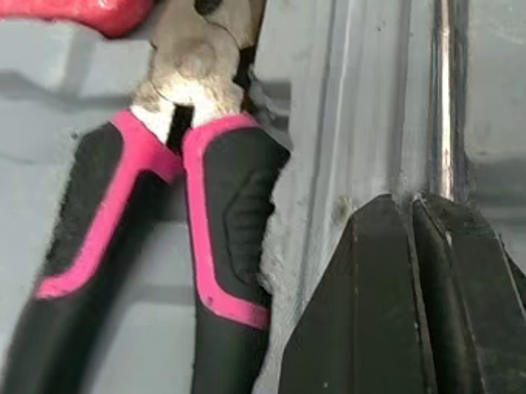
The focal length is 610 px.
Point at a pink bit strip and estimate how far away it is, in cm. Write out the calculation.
Location: (143, 152)
Endpoints: (82, 286), (151, 133)
Span in the image = √((151 - 82)² + (286 - 133)²) = 168 px
True span ≈ 3.4 cm
Depth = focal length · true span / span in the image = 610 · 3.4 / 168 = 12.3 cm
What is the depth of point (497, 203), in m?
0.115
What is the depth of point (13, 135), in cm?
14.9
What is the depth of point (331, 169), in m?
0.118
